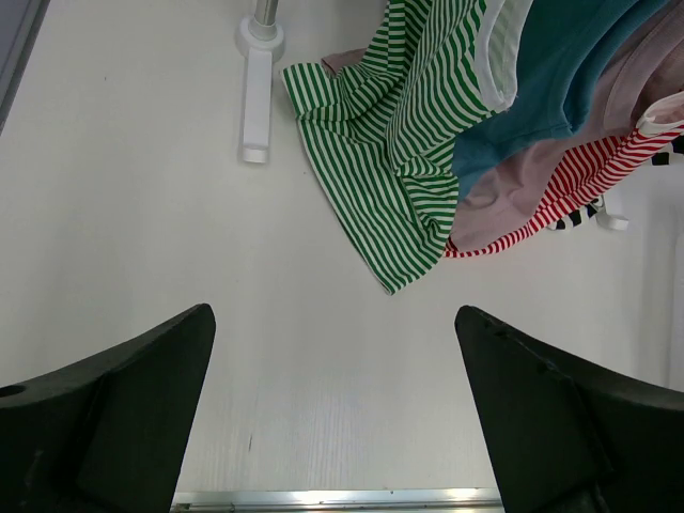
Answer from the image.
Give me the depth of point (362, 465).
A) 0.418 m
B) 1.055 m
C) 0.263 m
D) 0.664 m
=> A
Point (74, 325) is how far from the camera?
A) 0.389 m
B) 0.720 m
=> A
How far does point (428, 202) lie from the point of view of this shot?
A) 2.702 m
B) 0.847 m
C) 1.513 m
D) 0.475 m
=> D
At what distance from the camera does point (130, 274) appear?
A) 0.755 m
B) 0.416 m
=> B
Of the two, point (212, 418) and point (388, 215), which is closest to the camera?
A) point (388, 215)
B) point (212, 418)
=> B
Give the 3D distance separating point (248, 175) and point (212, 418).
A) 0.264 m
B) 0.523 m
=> A
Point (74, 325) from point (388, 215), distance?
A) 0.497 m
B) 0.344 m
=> B
